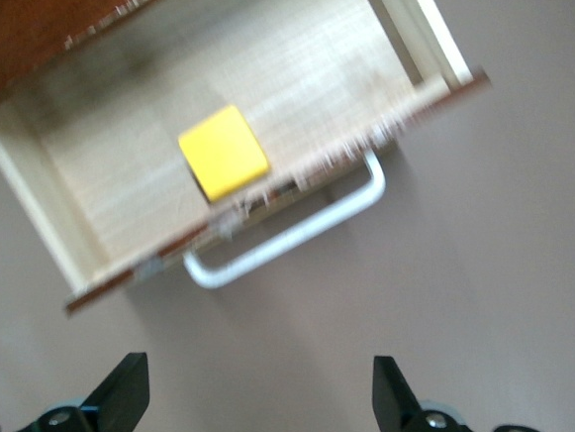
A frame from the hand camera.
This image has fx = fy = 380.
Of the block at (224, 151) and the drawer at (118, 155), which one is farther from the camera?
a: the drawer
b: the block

a

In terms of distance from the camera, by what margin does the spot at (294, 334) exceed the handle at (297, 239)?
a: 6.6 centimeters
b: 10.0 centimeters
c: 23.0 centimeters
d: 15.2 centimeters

d

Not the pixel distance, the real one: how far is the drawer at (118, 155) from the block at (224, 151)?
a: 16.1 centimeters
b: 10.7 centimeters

b

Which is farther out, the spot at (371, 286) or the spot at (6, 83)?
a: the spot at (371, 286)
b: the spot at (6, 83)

a

